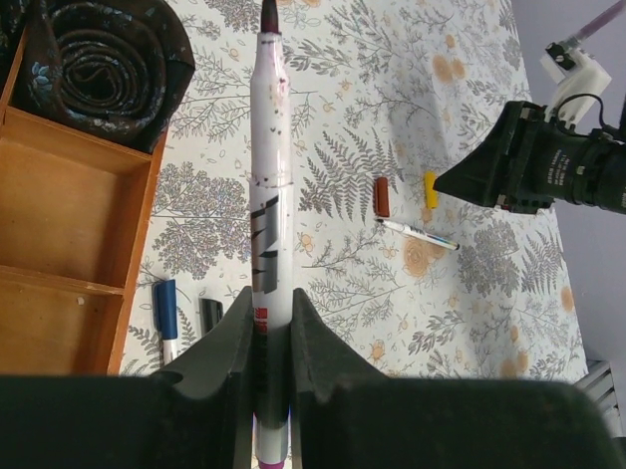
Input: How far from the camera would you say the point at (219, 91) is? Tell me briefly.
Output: Somewhere near 354 mm.
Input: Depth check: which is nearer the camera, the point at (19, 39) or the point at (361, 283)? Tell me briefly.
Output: The point at (19, 39).
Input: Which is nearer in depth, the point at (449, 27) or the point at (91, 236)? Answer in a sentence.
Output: That would be the point at (91, 236).
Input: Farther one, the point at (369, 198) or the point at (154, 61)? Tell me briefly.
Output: Looks like the point at (369, 198).
